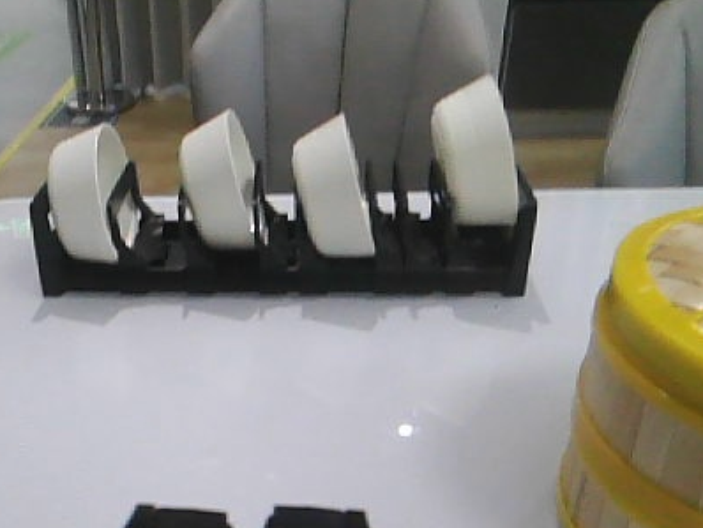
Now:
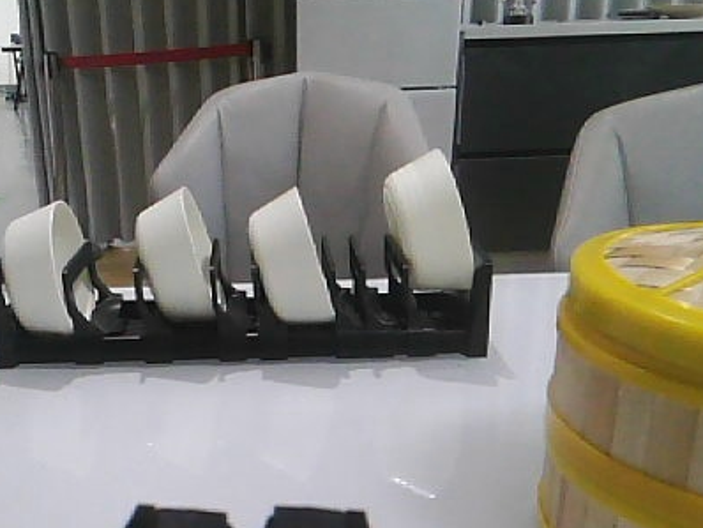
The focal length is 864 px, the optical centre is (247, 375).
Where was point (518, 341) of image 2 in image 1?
[556, 278]
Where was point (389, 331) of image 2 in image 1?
[428, 268]
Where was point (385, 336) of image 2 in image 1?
[424, 273]
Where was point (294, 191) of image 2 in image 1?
[339, 114]
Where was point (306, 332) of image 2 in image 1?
[346, 267]
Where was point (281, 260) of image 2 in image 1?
[324, 194]
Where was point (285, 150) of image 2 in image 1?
[330, 21]
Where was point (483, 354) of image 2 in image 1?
[520, 292]
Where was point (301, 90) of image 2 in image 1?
out of view
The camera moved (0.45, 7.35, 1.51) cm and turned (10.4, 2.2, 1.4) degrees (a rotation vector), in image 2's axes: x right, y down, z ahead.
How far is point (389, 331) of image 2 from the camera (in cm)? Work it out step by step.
In image 1: (428, 268)
Lens distortion: small
Without the rotation = (428, 268) rotated by (-10.4, -2.2, -1.4) degrees = (392, 422)
Parallax in y = 422 - 331 = 91 px
Pixels from centre = 422 - 375 = 47 px
Depth = (focal length * move down - pixels from centre * move ahead) / parallax = (864 * 7.35 - 47 * 1.51) / 91 = (6350.4 - 70.97) / 91 = 6279.43 / 91 = 69.0 cm
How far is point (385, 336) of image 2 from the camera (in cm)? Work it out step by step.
In image 1: (424, 273)
Lens distortion: small
Without the rotation = (424, 273) rotated by (-10.4, -2.2, -1.4) degrees = (388, 427)
Parallax in y = 427 - 336 = 91 px
Pixels from centre = 427 - 375 = 52 px
Depth = (focal length * move down - pixels from centre * move ahead) / parallax = (864 * 7.35 - 52 * 1.51) / 91 = (6350.4 - 78.52) / 91 = 6271.88 / 91 = 68.9 cm
